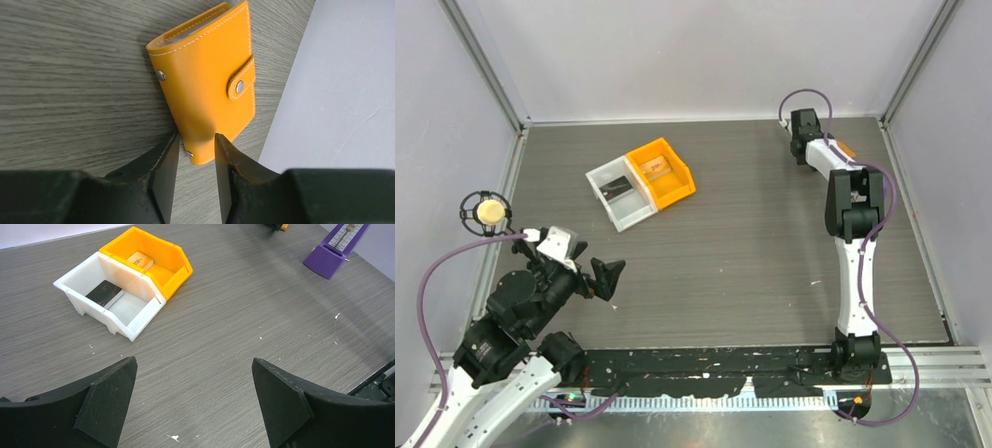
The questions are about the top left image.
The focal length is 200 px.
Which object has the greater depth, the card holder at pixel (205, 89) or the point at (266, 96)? point at (266, 96)
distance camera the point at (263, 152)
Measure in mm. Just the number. 339
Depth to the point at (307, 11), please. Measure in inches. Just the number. 10.1
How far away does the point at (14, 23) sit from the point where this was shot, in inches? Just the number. 2.9
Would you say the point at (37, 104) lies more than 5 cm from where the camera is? Yes.
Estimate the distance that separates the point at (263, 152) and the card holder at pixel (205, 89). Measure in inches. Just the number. 9.9
